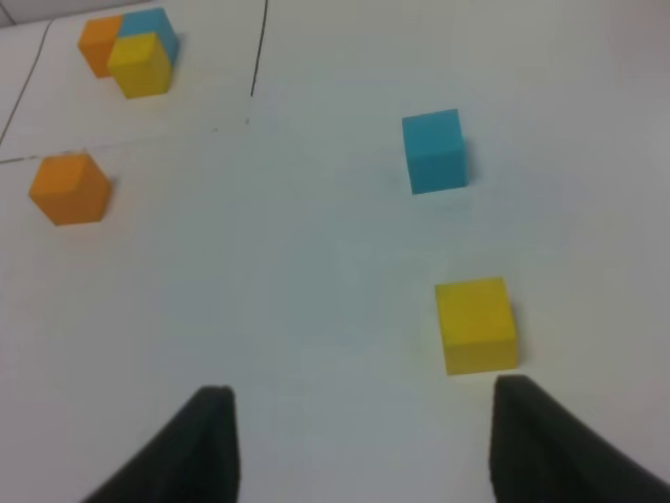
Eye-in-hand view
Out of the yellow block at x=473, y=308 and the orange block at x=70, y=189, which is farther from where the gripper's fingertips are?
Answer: the orange block
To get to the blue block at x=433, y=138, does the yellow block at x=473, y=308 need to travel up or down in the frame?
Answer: up
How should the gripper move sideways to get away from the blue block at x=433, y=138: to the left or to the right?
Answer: left
